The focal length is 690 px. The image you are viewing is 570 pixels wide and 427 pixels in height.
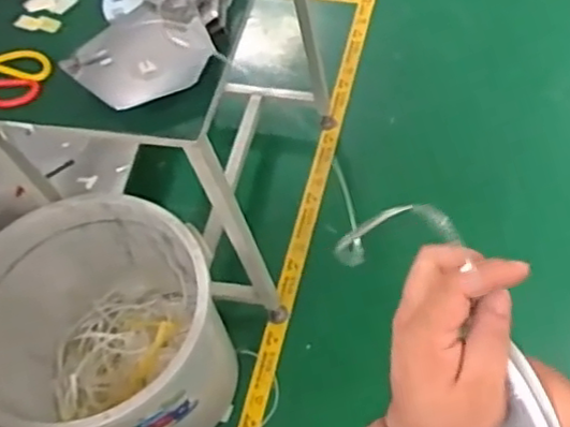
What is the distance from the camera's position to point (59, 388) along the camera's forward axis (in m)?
1.636

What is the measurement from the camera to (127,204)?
142.8 cm

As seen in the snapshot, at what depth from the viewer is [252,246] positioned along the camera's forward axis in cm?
144.8

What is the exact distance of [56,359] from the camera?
163.3 cm

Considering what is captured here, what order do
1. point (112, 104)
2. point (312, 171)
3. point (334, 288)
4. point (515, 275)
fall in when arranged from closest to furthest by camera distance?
point (515, 275), point (112, 104), point (334, 288), point (312, 171)

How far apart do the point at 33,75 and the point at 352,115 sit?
1049 millimetres

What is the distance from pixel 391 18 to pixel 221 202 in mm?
1044

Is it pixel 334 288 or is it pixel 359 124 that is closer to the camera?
pixel 334 288

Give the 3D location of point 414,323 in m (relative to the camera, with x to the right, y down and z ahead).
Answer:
(0.077, 0.065, 0.398)

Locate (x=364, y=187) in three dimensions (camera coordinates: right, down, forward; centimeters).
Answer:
(22.7, -7.4, 192.8)

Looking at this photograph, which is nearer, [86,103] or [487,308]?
[487,308]

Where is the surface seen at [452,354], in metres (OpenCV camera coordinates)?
(0.097, 0.082, 0.386)

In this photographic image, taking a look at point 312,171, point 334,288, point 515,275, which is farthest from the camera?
point 312,171

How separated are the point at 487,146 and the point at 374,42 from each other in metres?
0.466

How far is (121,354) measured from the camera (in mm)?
1589

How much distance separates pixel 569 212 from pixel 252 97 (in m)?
0.938

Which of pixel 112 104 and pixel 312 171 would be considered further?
pixel 312 171

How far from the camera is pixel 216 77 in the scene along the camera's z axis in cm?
107.3

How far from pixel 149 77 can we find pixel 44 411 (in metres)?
0.850

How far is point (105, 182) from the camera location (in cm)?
195.3

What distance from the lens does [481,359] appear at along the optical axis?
14.97 inches

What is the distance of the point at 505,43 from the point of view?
191.1cm

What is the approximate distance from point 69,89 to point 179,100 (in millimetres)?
167
